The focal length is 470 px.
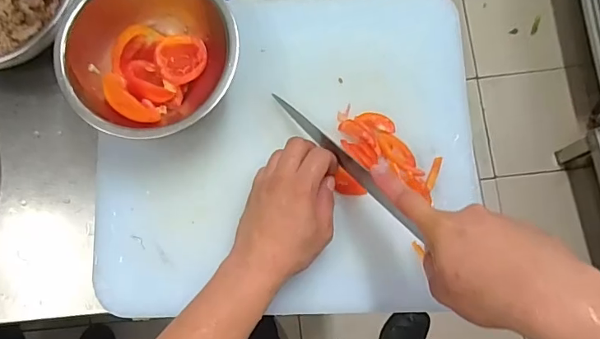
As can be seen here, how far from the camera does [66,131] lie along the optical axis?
0.510 m

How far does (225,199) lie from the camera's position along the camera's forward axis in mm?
493

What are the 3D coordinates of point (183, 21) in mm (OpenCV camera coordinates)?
(-123, -153, 494)

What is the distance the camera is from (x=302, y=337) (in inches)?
50.76

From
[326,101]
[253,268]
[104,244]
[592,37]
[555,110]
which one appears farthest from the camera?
[555,110]

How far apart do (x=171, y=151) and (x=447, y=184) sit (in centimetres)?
28.7

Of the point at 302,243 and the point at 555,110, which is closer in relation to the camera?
the point at 302,243

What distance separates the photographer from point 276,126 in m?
0.513

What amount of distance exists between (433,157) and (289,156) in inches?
6.19

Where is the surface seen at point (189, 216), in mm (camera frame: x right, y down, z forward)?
(-117, 50, 477)

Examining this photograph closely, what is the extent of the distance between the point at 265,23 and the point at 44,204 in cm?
31.5

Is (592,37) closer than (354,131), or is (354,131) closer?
(354,131)

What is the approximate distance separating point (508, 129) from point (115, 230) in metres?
1.262

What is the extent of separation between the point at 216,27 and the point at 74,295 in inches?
12.79

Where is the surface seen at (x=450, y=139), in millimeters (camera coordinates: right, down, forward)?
(153, -28, 515)

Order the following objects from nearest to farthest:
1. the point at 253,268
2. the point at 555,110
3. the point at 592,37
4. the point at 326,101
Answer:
the point at 253,268
the point at 326,101
the point at 592,37
the point at 555,110

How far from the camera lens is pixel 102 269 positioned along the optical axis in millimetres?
457

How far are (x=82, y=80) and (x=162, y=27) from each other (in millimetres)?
105

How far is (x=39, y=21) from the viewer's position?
490 mm

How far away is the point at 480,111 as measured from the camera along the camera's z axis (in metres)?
1.459

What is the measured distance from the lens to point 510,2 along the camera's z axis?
151.6cm

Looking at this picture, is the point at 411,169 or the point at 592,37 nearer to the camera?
the point at 411,169

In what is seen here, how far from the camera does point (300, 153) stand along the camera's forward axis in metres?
0.446
